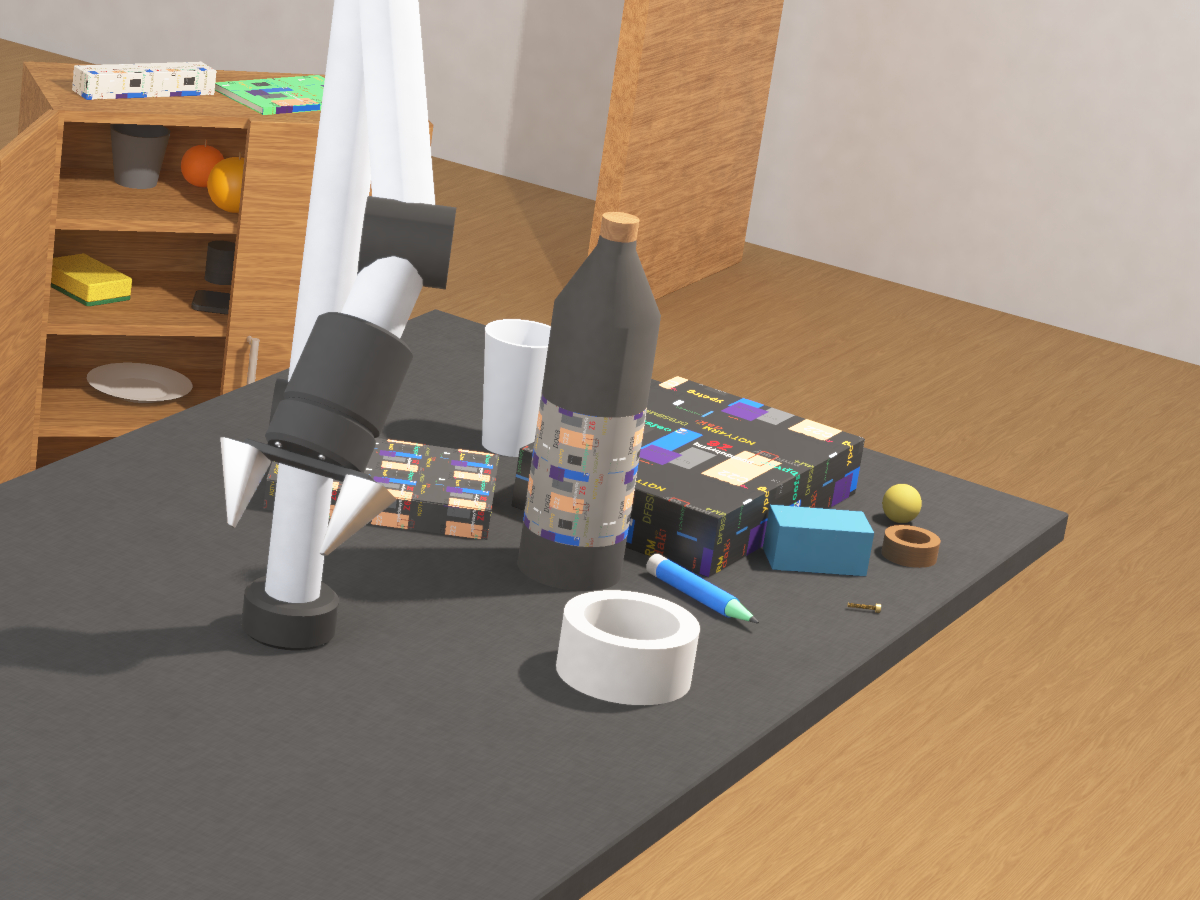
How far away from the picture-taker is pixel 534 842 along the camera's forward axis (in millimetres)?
2248

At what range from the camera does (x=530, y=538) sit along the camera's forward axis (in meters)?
2.670

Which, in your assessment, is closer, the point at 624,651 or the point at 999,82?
the point at 624,651

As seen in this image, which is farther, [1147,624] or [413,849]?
[1147,624]

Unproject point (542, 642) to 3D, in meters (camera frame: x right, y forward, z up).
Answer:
(-0.046, 2.561, -0.153)

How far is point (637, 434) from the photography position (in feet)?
8.660

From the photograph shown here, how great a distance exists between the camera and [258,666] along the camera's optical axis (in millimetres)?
2449

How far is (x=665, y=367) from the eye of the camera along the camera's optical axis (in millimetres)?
5850

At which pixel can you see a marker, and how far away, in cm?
[697, 588], 267.2 cm

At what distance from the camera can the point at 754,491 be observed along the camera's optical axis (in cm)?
277.8

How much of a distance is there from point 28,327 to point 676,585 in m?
1.748

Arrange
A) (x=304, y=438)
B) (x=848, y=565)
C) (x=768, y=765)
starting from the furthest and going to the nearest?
(x=768, y=765)
(x=848, y=565)
(x=304, y=438)

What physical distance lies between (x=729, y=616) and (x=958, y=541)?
319mm

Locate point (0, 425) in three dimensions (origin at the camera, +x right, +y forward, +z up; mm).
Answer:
(-775, 4161, 32)

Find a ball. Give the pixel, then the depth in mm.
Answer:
(901, 503), 2889 mm

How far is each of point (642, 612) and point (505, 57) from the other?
14.227ft

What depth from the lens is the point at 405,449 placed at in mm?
2834

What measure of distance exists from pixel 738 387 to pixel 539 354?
2934 mm

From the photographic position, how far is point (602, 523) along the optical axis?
2.649 metres
